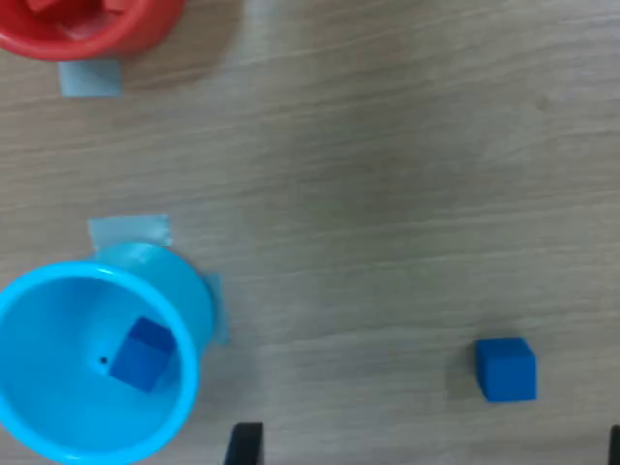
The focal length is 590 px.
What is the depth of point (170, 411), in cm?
27.4
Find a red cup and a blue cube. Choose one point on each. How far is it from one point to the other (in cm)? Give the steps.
Red cup: at (42, 29), depth: about 28.1 cm
Blue cube: at (505, 360), depth: about 30.7 cm
Offset across the image: about 27.8 cm
Depth offset = 30.7 - 28.1 = 2.6 cm
Distance = sqrt(offset across the image^2 + depth offset^2) = sqrt(27.8^2 + 2.6^2) = 27.9 cm
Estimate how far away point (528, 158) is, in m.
0.309
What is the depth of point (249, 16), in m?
0.301
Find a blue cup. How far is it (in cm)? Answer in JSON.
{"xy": [72, 315], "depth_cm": 32.5}
